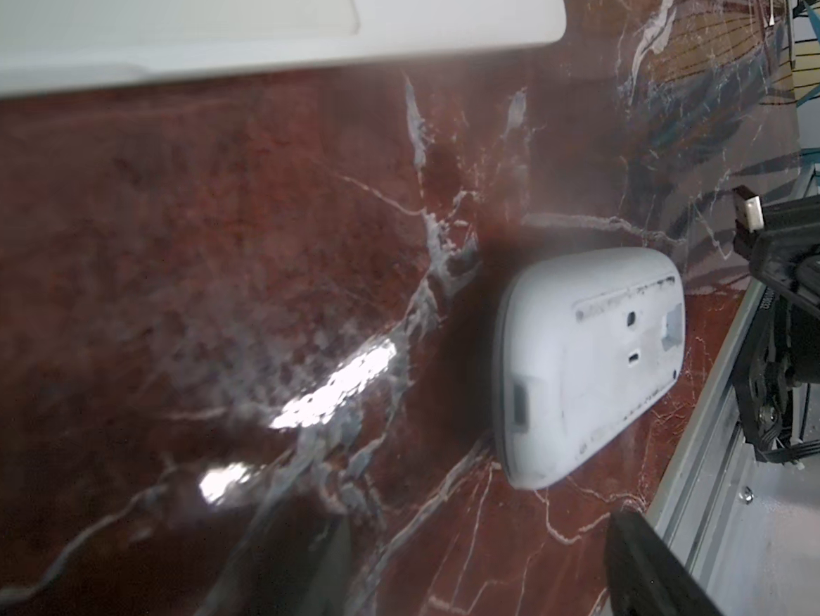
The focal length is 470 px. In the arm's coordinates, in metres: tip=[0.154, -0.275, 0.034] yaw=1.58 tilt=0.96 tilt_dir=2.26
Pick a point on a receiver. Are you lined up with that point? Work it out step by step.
Receiver: pixel (749, 211)
Where the gripper would land if lowered vertically: (400, 497)
Offset right in the image ~ 0.109 m
Offset up in the image ~ 0.070 m
Image right, in the arm's axes = (cos(yaw), sin(yaw)) = (cos(1.58), sin(1.58)) = (-0.009, 1.000)
Image up, in the arm's axes = (-sin(yaw), cos(yaw)) = (-1.000, -0.009)
Move = offset right * image right + offset up * image up = 0.109 * (-0.009, 1.000) + 0.070 * (-1.000, -0.009) = (-0.071, 0.108) m
Target = tip + move = (0.154, -0.275) + (-0.071, 0.108) = (0.083, -0.167) m
Length of the move = sqrt((-0.071)**2 + 0.108**2) = 0.129 m
Lined up (within 0.02 m)? 0.129 >= 0.02, so no
